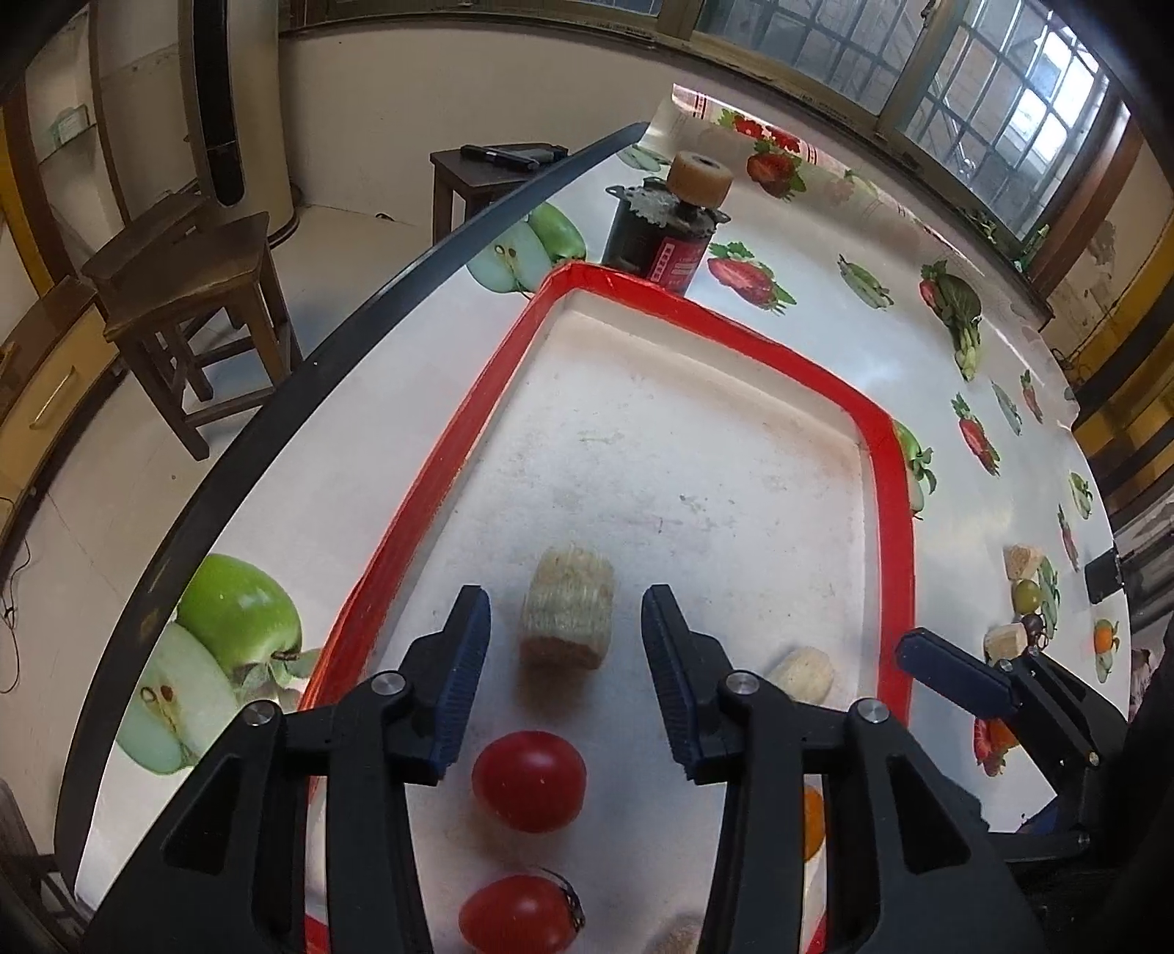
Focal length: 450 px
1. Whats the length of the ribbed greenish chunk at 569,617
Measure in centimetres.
3.9 centimetres
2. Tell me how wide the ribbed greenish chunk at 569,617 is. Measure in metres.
0.027 metres
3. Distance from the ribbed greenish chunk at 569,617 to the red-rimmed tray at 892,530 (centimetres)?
17.4 centimetres
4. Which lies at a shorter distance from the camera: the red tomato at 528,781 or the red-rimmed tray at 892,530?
The red tomato
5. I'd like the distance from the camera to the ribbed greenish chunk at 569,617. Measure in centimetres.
12.8 centimetres
